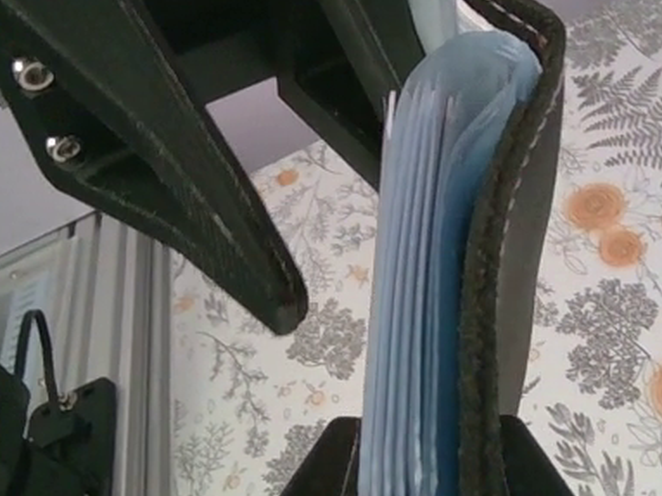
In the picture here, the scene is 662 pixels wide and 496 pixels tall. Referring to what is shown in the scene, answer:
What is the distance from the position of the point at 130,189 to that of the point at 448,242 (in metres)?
0.09

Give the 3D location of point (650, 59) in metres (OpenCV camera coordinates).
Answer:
(0.248, -0.146, 0.542)

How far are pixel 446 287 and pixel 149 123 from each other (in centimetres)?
6.2

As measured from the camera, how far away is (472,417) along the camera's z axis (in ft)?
0.21

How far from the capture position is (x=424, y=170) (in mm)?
78

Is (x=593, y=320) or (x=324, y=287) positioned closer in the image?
(x=593, y=320)

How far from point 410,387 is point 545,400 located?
1.257ft

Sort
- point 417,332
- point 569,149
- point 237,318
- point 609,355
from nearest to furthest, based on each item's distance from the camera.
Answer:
point 417,332 → point 609,355 → point 569,149 → point 237,318

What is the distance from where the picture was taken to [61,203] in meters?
0.74

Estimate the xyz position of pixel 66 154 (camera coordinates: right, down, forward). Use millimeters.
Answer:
(-51, -18, 150)

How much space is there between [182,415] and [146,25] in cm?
45.9

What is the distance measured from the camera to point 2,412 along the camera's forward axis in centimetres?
45.3

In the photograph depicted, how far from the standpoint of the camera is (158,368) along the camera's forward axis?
58.1 cm

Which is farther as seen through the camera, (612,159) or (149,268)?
(149,268)

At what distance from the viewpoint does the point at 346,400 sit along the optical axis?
1.595 feet

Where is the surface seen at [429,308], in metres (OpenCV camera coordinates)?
(0.009, 0.006, 0.070)

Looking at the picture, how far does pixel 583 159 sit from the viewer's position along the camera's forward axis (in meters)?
0.51

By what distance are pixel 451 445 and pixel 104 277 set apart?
2.131 feet

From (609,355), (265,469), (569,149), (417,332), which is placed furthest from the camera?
(569,149)

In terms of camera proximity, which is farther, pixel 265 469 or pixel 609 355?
pixel 265 469

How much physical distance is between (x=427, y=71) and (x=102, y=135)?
0.09 meters

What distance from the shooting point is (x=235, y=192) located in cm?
11.3

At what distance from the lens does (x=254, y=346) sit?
55.2 centimetres
